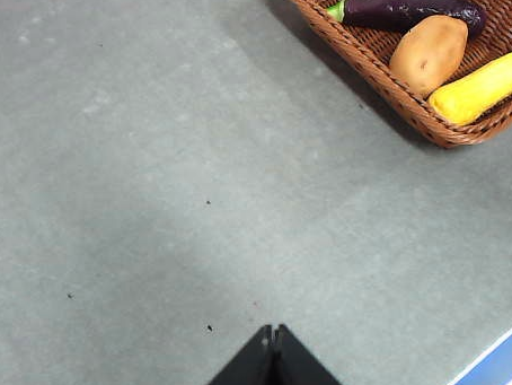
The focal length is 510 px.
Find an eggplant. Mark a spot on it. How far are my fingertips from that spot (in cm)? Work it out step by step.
Where the fingertips would meet: pixel (273, 341), depth ~ 13.3 cm
Eggplant: pixel (406, 9), depth ~ 53.4 cm
Ahead = object depth - fingertip depth = 53.4 - 13.3 = 40.1 cm
Right of the fingertips ~ 13.8 cm
Down from the fingertips ~ -26.4 cm
Total distance = sqrt(ahead**2 + right**2 + down**2) = sqrt(40.1**2 + 13.8**2 + (-26.4)**2) = 50.0 cm
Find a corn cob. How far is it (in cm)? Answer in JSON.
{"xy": [483, 85], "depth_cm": 47.0}
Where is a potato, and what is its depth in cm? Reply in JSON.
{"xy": [427, 54], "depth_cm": 48.0}
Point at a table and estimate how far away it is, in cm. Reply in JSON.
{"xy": [108, 192], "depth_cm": 48.1}
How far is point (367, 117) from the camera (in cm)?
51.7
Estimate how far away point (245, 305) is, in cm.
43.2
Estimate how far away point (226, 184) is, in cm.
48.5
